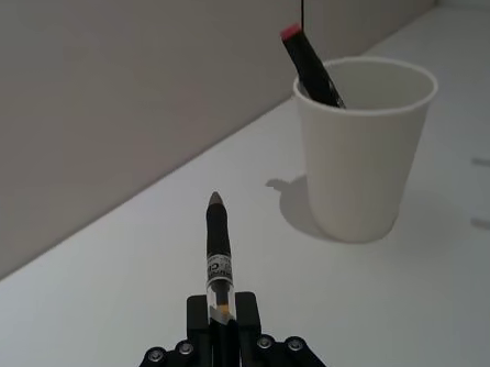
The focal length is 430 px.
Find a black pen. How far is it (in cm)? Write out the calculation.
Pixel: (219, 287)
Opposite edges: (206, 294), (233, 292)
Size in pixels = sqrt((233 - 206)^2 + (294 - 292)^2) = 27 px
Actual size ≈ 1.0 cm
Depth = focal length * actual size / size in pixels = 430 * 1.0 / 27 = 15.9 cm
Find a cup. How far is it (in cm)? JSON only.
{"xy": [360, 146], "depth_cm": 26.3}
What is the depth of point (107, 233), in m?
0.35
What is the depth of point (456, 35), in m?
0.64
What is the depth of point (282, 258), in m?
0.31
